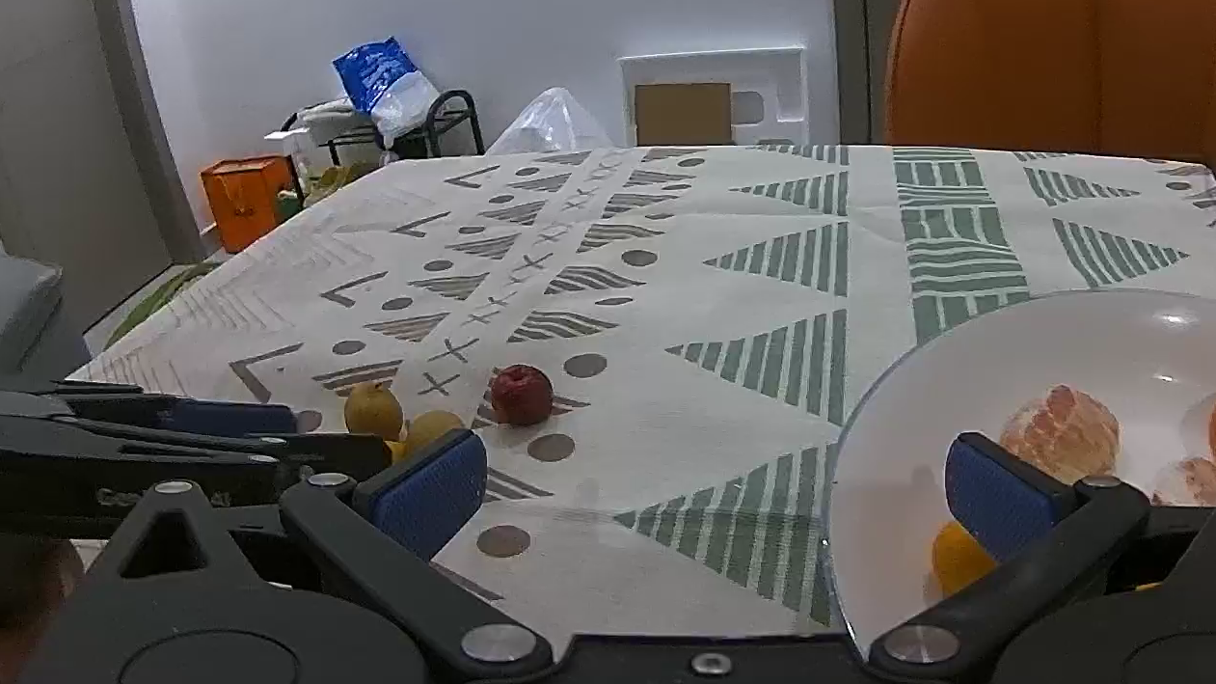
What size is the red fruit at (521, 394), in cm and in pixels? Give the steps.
True span ≈ 2.4 cm
Edges: (521, 365), (521, 425)
Apparent span = 425 − 365 = 60 px
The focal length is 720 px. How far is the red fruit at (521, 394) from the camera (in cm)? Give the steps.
Depth = focal length × true span ÷ apparent span = 720 × 2.4 ÷ 60 = 28.8 cm
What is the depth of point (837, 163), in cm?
47.7
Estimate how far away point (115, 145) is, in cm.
200.1
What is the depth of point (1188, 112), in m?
0.626
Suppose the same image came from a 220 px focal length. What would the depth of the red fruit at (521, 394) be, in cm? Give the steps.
Depth = focal length × true span ÷ apparent span = 220 × 2.4 ÷ 60 = 8.8 cm
